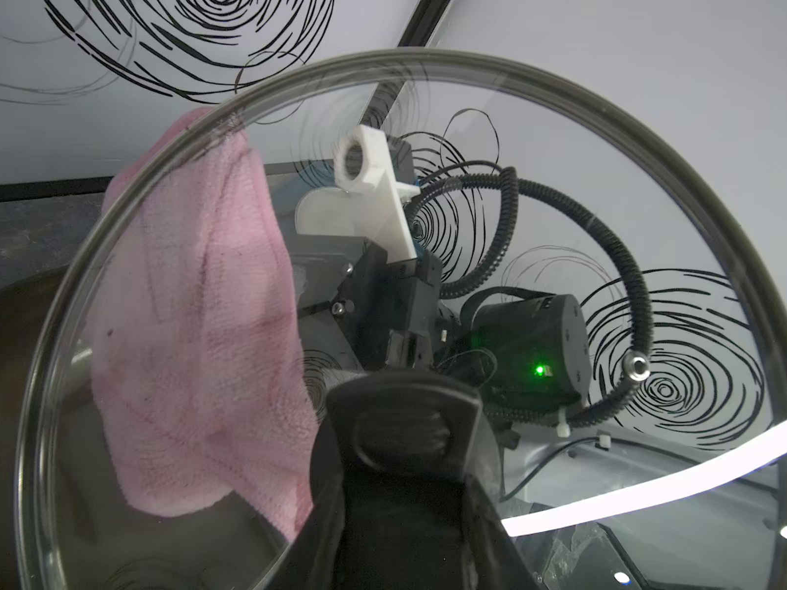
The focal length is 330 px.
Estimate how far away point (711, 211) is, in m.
0.13
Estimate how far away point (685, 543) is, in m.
0.19
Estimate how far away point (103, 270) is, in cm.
14.2
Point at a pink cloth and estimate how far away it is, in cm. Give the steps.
Position in the image: (209, 318)
Endpoints: (166, 174), (219, 499)
Size in pixels = √((219 - 166)² + (499 - 174)²) = 329 px
Physical size ≈ 13.6 cm
Distance = focal length × physical size / size in pixels = 330 × 13.6 / 329 = 13.6 cm
